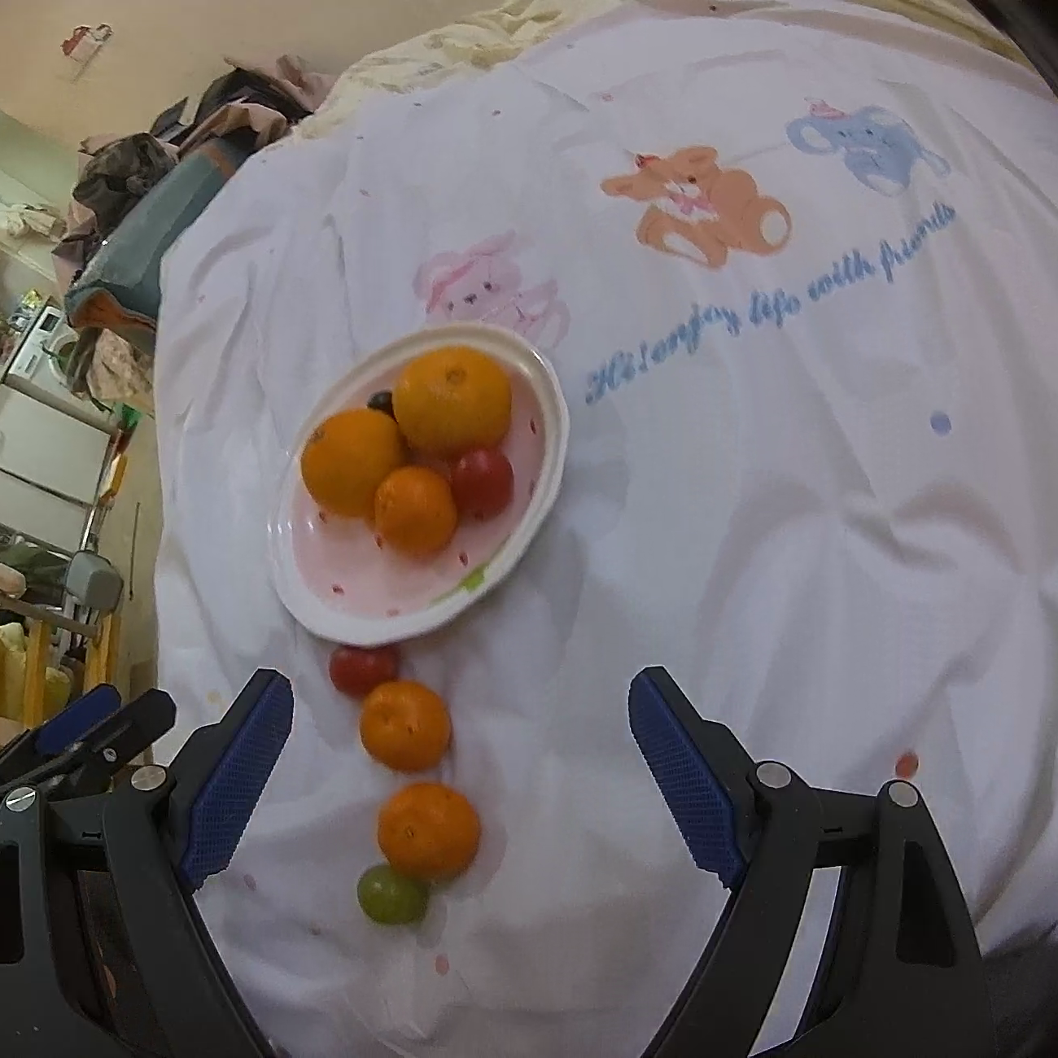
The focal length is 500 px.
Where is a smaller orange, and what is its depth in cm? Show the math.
Location: (414, 509)
Endpoints: (416, 465), (416, 559)
Size in the image = 559 − 465 = 94 px
Physical size ≈ 4.7 cm
Distance from the camera = focal length × physical size ÷ size in the image = 500 × 4.7 ÷ 94 = 25.0 cm
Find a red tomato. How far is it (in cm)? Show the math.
Location: (482, 481)
Endpoints: (473, 452), (494, 517)
Size in the image = √((494 − 473)² + (517 − 452)²) = 68 px
Physical size ≈ 3.4 cm
Distance from the camera = focal length × physical size ÷ size in the image = 500 × 3.4 ÷ 68 = 25.0 cm
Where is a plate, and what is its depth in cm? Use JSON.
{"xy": [349, 599], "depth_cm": 27.1}
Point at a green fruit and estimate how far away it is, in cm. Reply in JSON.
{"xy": [391, 893], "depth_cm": 17.8}
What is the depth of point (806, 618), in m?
0.155
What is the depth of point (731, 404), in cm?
19.1
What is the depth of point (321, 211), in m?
0.487
